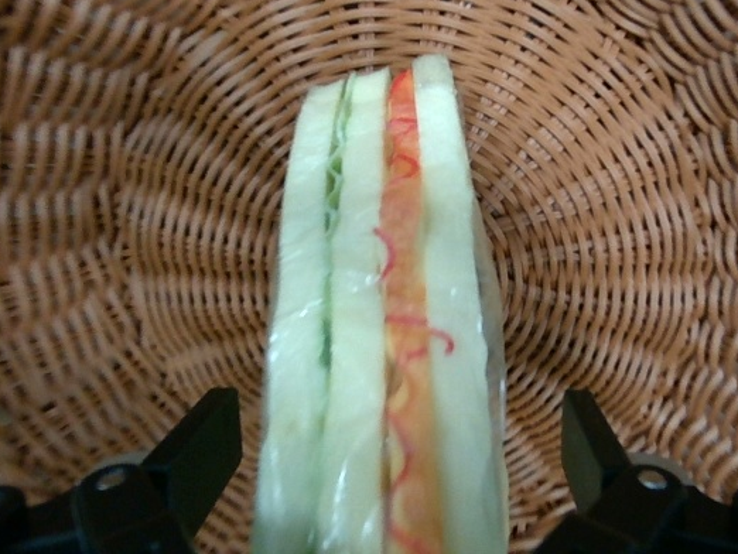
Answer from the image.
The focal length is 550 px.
[request] quick depth q: does the basket weave at pixel (669, 158) need to go farther from the cam or closer to the cam to get to the sandwich at pixel (388, 301)?
(a) closer
(b) farther
[reply] (a) closer
[request] is the basket weave at pixel (669, 158) right of my fingertips?
(a) Yes
(b) No
[reply] (a) Yes
[request] Image-space vertical direction of the sandwich at pixel (388, 301) relative to the basket weave at pixel (669, 158): up or down?
(a) up
(b) down
[reply] (b) down
[request] In the frame, is the basket weave at pixel (669, 158) to the right or to the left of the sandwich at pixel (388, 301)?
(a) left
(b) right
[reply] (b) right
